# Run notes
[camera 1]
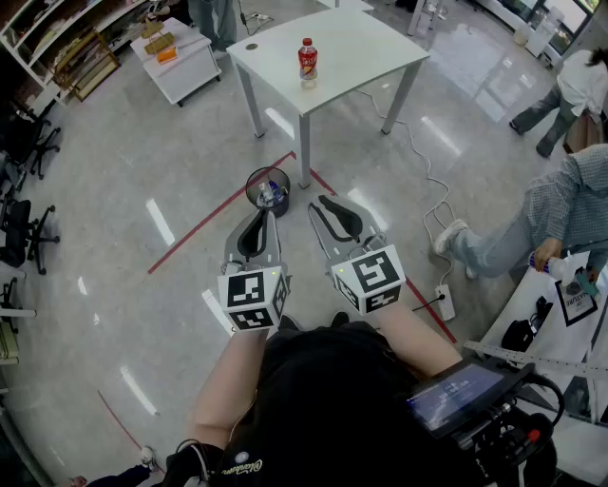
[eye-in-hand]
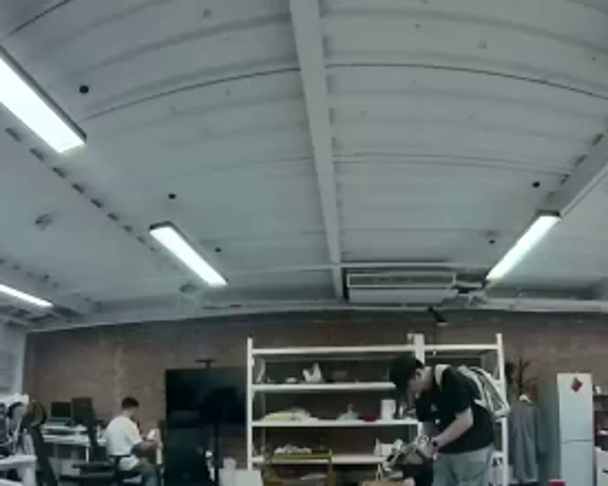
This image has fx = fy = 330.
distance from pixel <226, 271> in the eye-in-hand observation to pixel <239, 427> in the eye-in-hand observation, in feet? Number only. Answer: 6.5
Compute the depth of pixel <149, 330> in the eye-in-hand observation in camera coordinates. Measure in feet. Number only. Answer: 15.6
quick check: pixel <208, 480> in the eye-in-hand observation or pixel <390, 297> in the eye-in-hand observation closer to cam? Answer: pixel <208, 480> in the eye-in-hand observation
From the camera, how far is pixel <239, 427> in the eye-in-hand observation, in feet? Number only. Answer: 12.4
